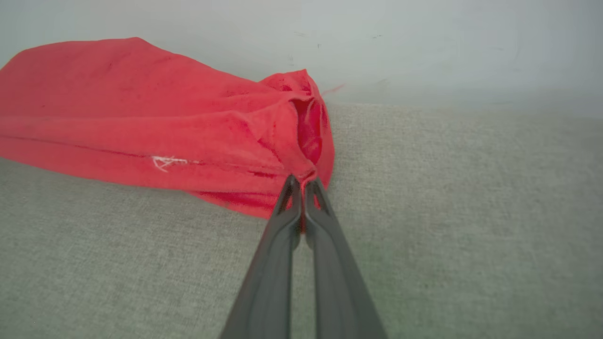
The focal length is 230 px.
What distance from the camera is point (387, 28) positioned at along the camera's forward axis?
0.260 meters

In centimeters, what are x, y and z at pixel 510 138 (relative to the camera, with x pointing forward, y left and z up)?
(16.7, -15.5, 2.2)

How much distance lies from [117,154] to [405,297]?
20.0 cm

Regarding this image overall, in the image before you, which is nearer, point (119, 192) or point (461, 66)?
point (119, 192)

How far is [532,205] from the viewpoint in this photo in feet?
0.440

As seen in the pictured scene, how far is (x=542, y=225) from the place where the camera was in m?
0.127

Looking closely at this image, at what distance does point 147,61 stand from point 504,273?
1.051 ft

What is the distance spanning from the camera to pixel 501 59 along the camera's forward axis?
0.882 feet

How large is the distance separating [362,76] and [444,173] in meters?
0.210

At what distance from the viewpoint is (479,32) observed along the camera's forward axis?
0.249m

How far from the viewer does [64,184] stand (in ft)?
0.540

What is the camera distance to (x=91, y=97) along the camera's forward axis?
0.698 feet

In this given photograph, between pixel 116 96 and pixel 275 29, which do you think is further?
pixel 275 29

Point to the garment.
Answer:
(141, 117)

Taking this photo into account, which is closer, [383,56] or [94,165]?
[94,165]

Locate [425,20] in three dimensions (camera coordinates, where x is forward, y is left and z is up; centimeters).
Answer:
(24.9, -13.6, 16.0)

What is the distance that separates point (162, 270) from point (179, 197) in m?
0.045

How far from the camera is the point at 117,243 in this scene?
0.135 m
